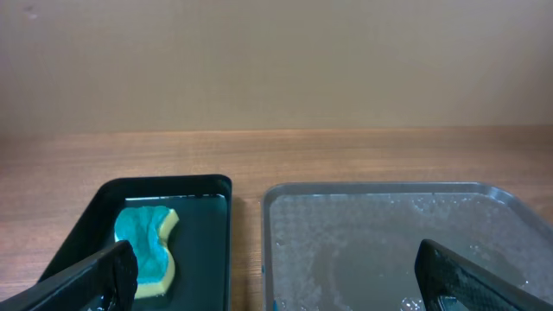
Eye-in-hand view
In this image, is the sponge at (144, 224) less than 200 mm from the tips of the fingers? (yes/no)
no
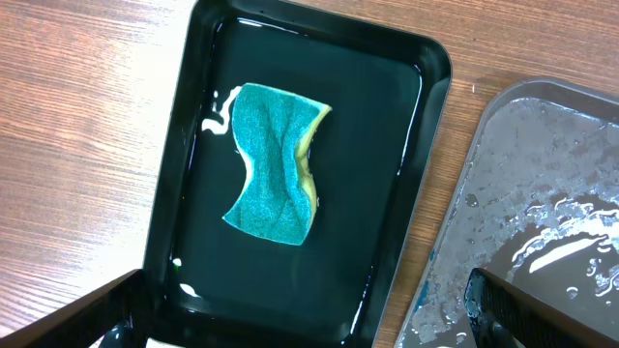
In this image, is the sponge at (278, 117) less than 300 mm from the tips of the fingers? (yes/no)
yes
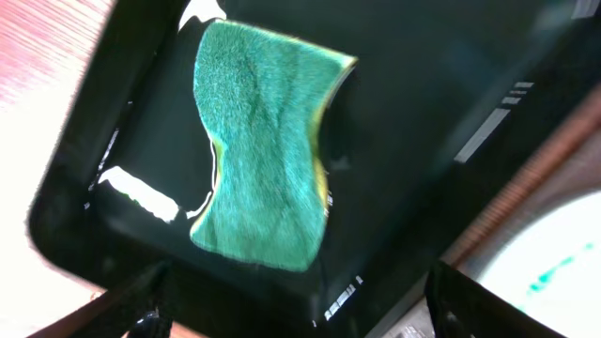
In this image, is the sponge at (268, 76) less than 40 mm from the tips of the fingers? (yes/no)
no
